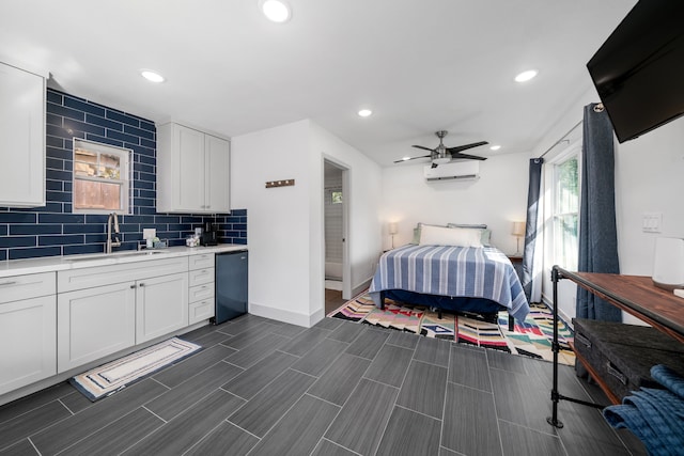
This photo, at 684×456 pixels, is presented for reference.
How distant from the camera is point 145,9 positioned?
1.43 m

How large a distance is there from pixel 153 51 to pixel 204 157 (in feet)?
5.04

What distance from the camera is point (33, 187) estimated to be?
197 centimetres

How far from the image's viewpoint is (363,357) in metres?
2.28

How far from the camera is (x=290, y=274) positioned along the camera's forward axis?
3.03 m

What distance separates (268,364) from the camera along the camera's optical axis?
215cm

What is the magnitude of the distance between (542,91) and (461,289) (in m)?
2.18

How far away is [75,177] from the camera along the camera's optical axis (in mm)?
2422

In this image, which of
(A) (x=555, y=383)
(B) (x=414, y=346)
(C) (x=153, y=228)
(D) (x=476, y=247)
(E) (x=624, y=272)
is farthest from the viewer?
(D) (x=476, y=247)

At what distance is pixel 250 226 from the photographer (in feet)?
11.1

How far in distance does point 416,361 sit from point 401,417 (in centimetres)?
69

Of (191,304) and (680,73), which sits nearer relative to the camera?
(680,73)

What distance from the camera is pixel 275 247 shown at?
3150 mm

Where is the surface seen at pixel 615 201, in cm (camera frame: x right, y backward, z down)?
(214, -192, -21)

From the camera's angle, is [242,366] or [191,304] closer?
[242,366]

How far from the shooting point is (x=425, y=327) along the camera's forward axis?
114 inches

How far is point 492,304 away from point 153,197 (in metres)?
4.31

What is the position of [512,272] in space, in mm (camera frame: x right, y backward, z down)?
(1972, -2846, 519)

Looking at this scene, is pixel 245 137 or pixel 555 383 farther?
pixel 245 137

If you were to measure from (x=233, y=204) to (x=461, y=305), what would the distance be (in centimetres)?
335

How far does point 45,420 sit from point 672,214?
13.3 ft

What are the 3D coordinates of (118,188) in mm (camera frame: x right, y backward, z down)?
(-2528, -2777, -447)

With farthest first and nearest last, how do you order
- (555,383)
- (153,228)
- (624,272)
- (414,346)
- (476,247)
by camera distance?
(476,247) → (153,228) → (414,346) → (624,272) → (555,383)
